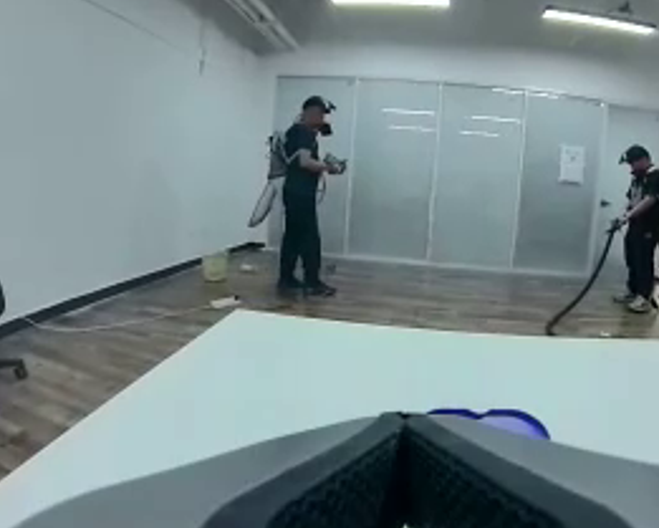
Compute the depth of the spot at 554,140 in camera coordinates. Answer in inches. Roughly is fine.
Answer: Maybe 153 inches.
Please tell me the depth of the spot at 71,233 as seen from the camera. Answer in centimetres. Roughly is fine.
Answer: Looks like 239 centimetres.
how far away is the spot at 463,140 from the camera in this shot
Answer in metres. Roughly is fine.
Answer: About 4.17 metres from the camera.
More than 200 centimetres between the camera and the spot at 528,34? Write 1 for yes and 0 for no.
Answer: 1
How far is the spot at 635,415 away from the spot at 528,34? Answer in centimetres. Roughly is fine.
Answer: Estimated: 496 centimetres.
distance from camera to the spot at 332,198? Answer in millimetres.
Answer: Around 4692 millimetres.
